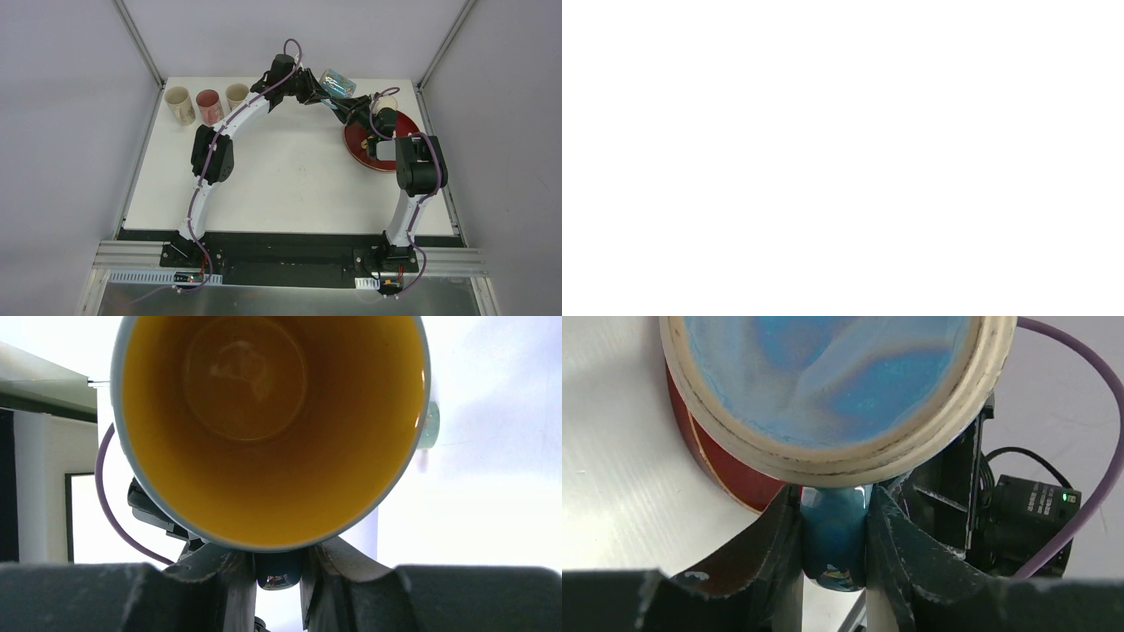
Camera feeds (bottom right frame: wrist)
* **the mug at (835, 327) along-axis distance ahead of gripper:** 0.7 cm
